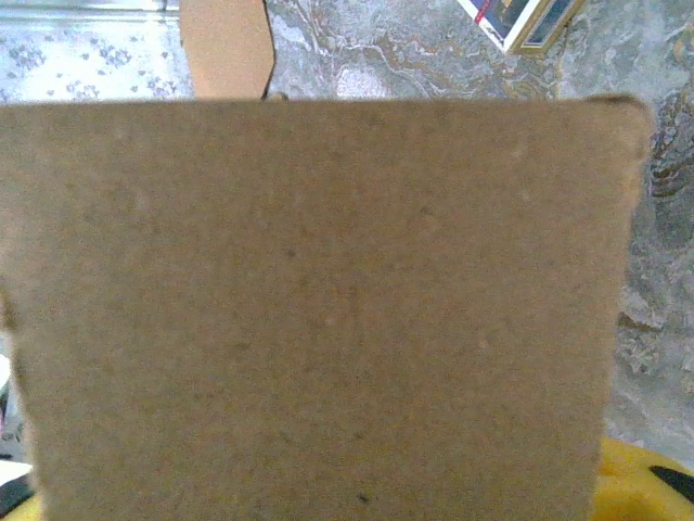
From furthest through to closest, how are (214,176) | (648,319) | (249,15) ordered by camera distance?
(249,15) → (648,319) → (214,176)

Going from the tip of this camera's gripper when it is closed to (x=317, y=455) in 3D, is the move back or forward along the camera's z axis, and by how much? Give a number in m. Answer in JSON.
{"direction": "back", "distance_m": 0.042}

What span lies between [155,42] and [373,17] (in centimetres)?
71.1

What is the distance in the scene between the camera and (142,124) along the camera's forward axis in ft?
0.141

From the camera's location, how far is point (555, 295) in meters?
0.048

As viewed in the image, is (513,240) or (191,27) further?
(191,27)

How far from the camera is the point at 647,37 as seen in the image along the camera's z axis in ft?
0.401

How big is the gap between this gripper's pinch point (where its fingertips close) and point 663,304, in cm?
11.1

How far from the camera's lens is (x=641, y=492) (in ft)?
0.186

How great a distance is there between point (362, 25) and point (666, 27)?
0.535ft

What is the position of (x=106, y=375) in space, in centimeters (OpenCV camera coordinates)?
(-2.8, 1.3, 4.8)

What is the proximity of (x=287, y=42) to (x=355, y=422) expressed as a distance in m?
0.344

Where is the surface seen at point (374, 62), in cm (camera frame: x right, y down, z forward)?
(1.5, -11.3, 24.0)

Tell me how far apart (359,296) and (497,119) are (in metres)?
0.024

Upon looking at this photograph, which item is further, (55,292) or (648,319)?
(648,319)

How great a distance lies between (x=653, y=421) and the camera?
0.148 meters

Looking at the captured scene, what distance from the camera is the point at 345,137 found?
44 millimetres

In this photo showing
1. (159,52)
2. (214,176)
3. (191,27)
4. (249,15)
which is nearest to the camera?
(214,176)

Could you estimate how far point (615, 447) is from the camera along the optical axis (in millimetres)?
68

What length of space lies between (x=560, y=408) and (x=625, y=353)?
126 mm

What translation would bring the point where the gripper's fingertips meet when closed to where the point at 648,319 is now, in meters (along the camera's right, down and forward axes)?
(0.100, -0.016, 0.048)

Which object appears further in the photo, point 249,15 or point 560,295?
point 249,15

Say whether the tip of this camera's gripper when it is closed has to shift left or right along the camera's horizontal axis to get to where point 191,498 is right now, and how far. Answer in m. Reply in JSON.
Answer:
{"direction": "left", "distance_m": 0.020}

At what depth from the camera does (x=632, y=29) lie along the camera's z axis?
125mm

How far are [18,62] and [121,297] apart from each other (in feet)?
2.895

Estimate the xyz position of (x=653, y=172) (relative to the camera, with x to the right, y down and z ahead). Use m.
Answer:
(0.094, -0.027, 0.129)

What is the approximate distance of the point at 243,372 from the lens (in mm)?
49
